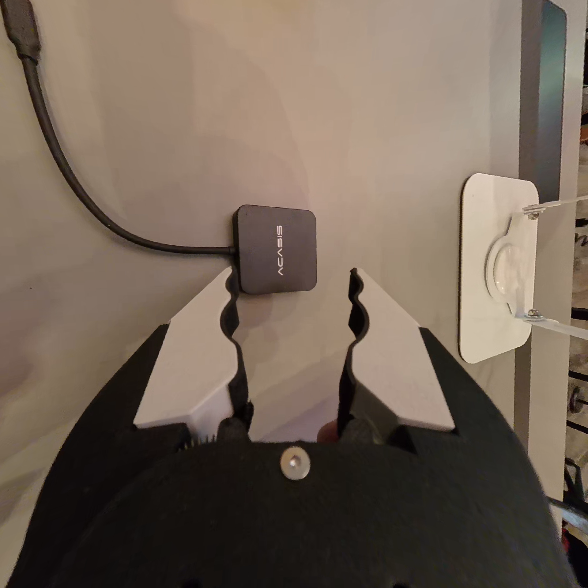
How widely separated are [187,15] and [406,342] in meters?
0.223

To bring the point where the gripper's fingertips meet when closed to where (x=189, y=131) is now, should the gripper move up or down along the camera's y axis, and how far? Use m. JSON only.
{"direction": "up", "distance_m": 0.089}

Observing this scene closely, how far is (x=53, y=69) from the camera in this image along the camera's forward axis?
0.127 m

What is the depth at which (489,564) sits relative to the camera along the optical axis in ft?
0.126

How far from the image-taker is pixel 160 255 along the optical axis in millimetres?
155

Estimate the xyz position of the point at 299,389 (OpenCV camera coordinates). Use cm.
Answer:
(0.5, 8.0, 20.8)

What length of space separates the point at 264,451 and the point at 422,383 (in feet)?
0.156

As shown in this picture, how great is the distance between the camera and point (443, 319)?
0.282 metres

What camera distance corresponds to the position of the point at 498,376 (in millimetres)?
344

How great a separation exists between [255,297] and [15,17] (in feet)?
0.588

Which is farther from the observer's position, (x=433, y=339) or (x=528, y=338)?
(x=528, y=338)

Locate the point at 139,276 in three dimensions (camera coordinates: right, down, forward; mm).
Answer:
(-95, -11, 152)

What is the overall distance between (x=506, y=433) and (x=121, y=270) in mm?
184

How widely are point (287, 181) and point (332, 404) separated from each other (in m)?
0.194

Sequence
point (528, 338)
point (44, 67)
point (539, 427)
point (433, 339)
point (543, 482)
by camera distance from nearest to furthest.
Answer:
point (433, 339) → point (44, 67) → point (528, 338) → point (539, 427) → point (543, 482)

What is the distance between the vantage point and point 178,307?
0.163 metres

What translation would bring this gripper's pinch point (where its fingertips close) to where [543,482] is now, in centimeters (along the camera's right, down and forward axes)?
(44.5, 35.0, 28.8)

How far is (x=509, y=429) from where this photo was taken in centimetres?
6.0

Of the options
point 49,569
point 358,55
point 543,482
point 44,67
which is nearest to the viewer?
point 49,569

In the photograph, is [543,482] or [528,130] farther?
[543,482]

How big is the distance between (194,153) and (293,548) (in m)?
0.189

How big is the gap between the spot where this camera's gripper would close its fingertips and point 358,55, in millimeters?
198

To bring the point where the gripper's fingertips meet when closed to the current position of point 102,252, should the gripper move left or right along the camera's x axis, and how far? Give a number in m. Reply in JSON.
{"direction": "left", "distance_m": 0.111}

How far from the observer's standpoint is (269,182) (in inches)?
7.16

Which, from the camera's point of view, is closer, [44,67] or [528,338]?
[44,67]

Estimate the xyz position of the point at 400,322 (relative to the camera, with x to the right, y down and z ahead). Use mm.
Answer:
(40, 11, 94)

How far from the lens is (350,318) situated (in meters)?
0.110
